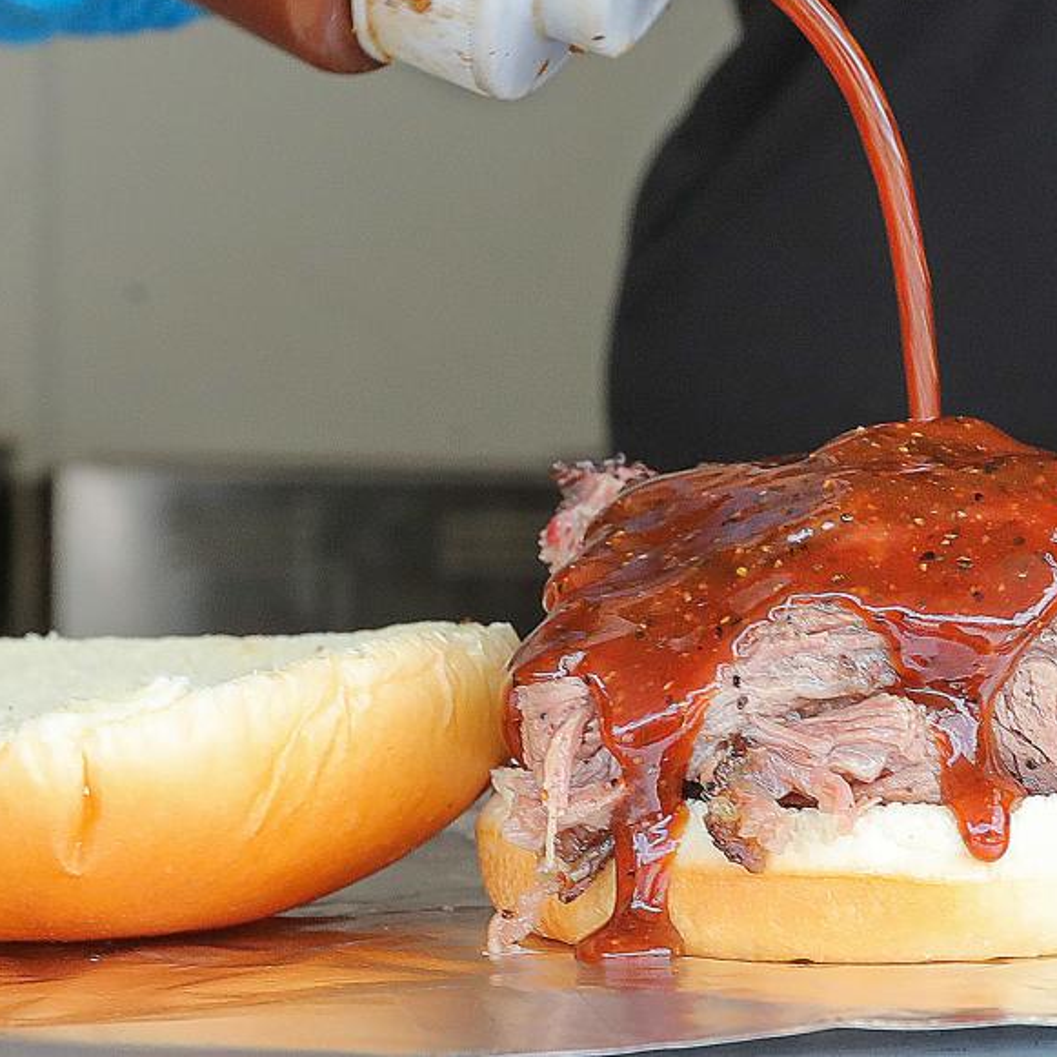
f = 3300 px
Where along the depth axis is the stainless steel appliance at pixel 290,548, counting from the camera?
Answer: It's roughly 45 inches from the lens.
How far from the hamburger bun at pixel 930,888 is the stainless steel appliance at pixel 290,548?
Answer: Best guess: 29 inches.
